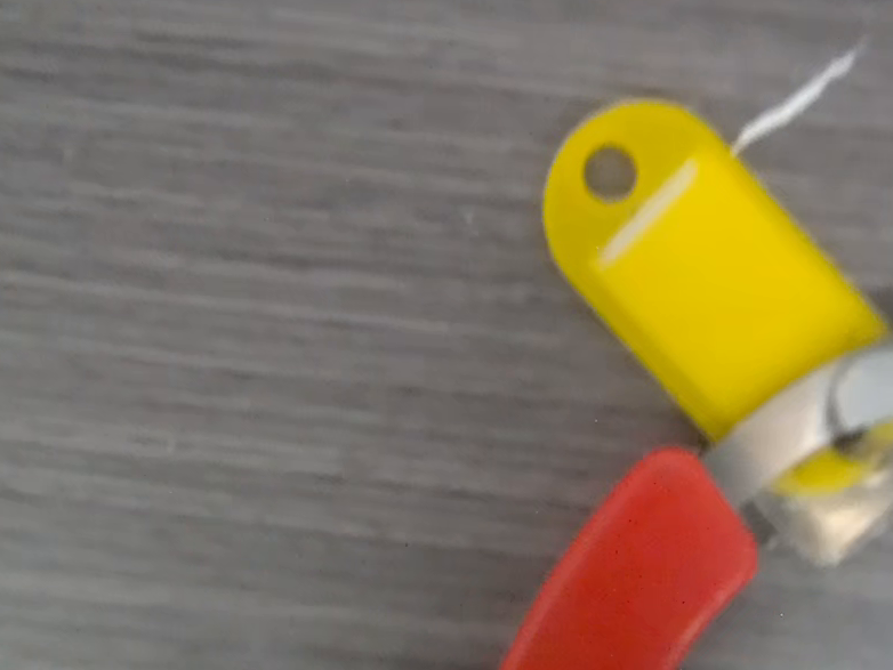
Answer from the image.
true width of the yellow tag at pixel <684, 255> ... 0.9 inches
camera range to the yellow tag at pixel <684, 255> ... 3.4 inches
